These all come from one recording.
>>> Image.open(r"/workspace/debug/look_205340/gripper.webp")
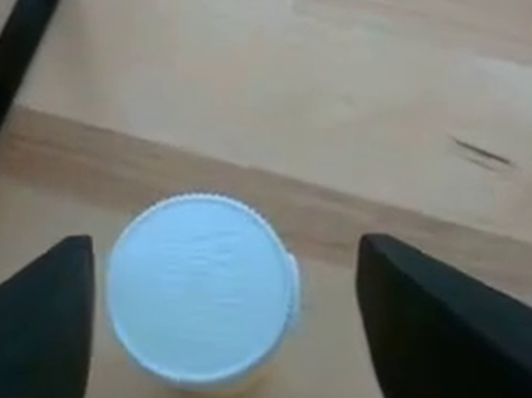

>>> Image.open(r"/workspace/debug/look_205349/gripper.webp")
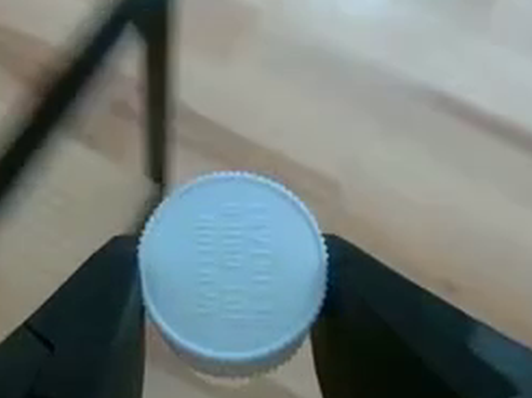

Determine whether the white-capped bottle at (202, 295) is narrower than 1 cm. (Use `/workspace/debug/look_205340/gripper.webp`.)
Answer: No.
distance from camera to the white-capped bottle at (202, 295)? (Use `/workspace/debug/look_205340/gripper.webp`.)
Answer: I'd estimate 9.7 cm.
